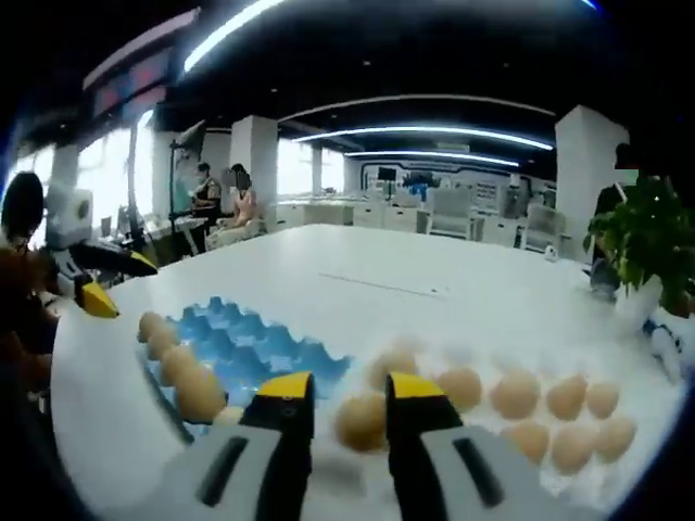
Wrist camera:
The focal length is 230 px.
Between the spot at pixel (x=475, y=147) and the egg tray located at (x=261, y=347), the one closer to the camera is the egg tray located at (x=261, y=347).
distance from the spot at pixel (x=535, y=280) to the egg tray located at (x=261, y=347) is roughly 2.0 feet
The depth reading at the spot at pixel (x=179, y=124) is 9.6 feet.
